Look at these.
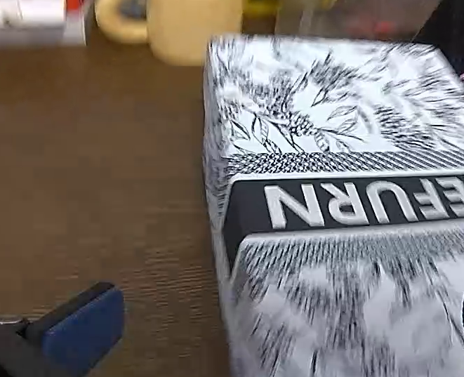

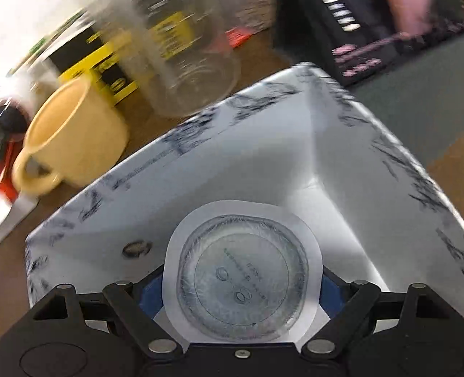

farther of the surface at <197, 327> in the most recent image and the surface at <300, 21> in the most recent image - The surface at <300, 21> in the most recent image.
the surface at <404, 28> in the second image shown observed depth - 20.1 centimeters.
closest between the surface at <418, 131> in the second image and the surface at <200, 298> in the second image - The surface at <200, 298> in the second image.
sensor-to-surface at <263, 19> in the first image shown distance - 51.0 centimeters.
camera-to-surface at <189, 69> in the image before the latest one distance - 44.4 centimeters.
